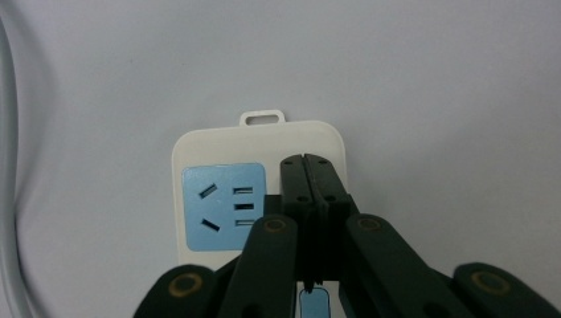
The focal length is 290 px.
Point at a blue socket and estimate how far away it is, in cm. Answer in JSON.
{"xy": [224, 206], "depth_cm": 11.5}
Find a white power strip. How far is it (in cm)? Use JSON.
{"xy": [258, 188], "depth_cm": 11.3}
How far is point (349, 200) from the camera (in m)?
0.076
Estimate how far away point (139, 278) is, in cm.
15.1
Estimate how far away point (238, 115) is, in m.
0.144
